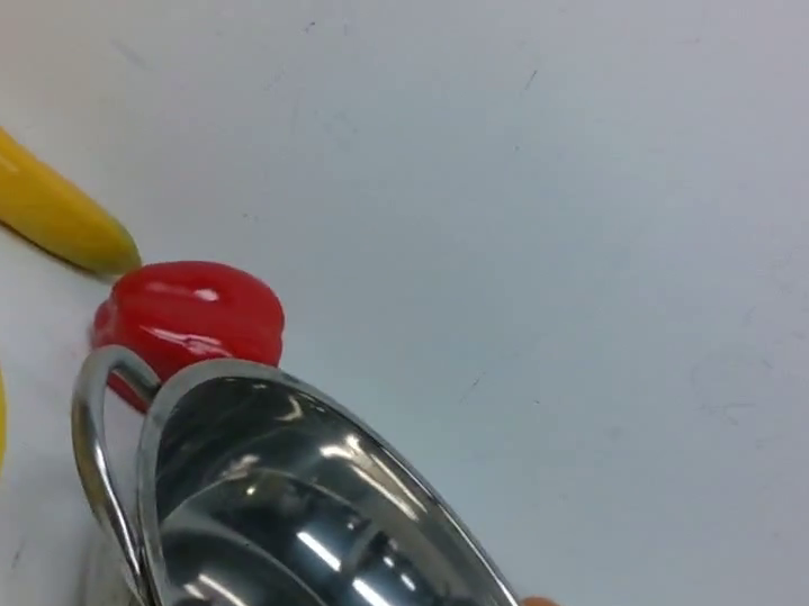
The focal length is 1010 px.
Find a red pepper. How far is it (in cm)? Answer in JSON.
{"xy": [188, 313], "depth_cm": 47.9}
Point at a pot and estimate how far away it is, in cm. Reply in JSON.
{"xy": [288, 526], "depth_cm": 48.6}
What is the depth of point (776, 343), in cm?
63.5
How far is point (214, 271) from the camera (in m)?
0.500
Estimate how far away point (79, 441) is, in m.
0.311
